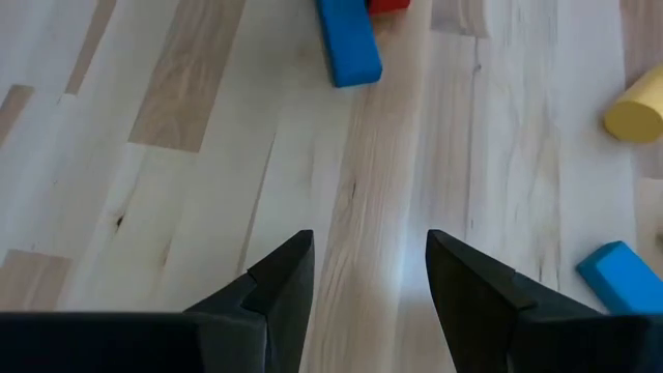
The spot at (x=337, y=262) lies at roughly 7.4 in from the camera.
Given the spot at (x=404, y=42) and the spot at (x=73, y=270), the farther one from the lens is the spot at (x=404, y=42).
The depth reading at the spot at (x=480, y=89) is 8.6 in.
